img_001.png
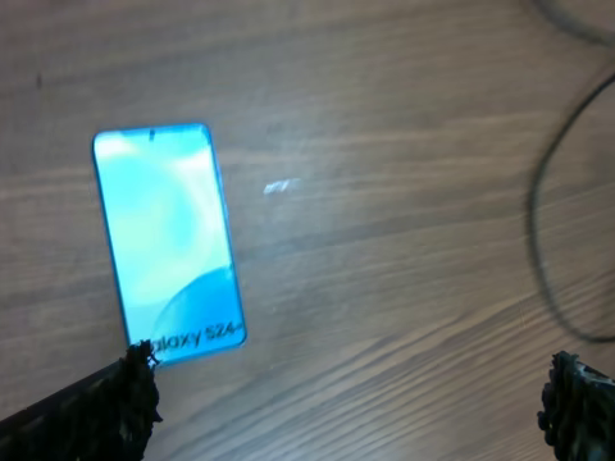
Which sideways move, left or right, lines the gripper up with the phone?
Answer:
Left.
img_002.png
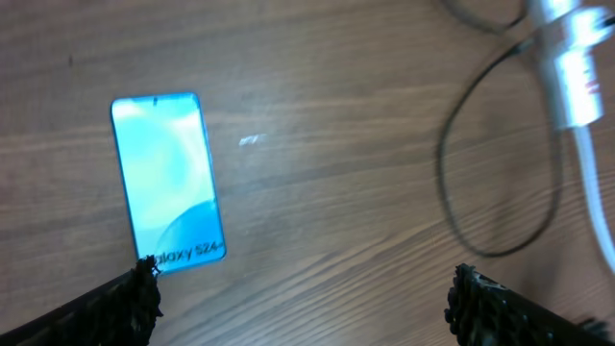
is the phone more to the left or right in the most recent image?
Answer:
Left.
